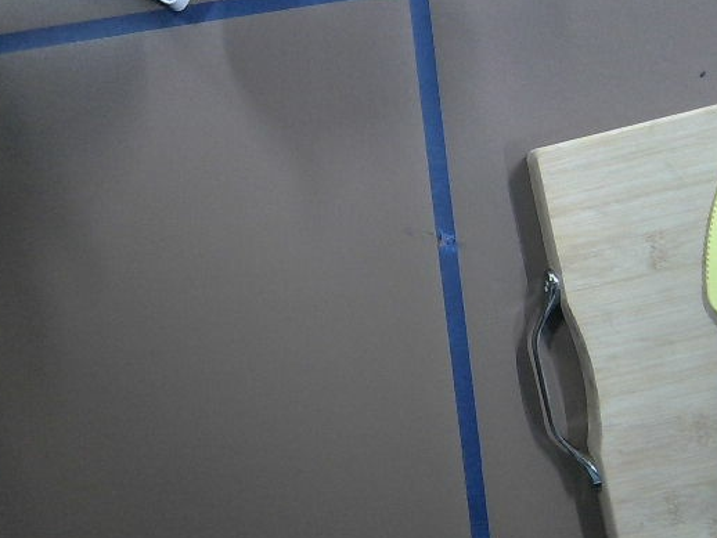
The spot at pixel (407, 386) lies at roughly 0.343 metres from the camera.
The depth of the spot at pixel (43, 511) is 0.349 metres.
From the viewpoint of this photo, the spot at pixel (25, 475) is 0.347 metres away.
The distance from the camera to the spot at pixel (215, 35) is 0.328 metres.
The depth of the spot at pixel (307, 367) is 0.343 metres.
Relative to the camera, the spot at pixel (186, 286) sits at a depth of 0.339 metres.
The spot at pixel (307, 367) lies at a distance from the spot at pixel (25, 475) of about 0.167 metres.
